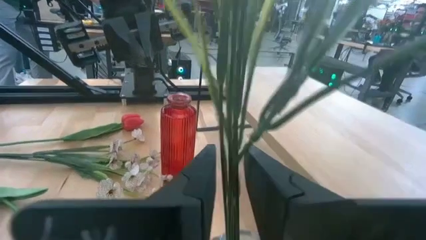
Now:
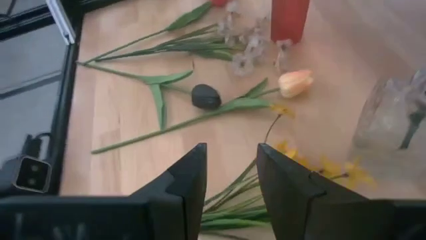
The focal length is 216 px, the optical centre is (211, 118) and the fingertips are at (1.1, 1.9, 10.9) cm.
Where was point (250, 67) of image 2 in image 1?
[119, 196]
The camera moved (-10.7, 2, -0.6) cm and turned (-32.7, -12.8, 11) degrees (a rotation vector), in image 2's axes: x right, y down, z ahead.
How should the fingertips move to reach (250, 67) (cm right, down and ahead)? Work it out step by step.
In image 1: (119, 196)
Lens distortion: small
With the camera's turn undone = (119, 196) rotated by (32.7, 12.8, -11) degrees = (179, 78)
Disparity in x = 179 - 250 = -71 px
Pixels from centre = 179 - 211 = -32 px
Depth = (focal length * move right - pixels from centre * move ahead) / disparity = (216 * (-10.7) - (-32) * (-0.6)) / (-71) = (-2311.2 - 19.2) / (-71) = -2330.4 / (-71) = 32.8 cm
Right of the camera = (x - centre x) * depth / focal length = (250 - 211) * 32.8 / 216 = 5.9 cm
Down from the camera = (y - centre y) * depth / focal length = (67 - 118) * 32.8 / 216 = -7.7 cm
Offset = (right, down, depth) - fingertips = (5.9, -7.7, 32.8) - (1.1, 1.9, 10.9) = (4.8, -9.6, 21.9) cm
If I closed now, would that point be between the fingertips? no
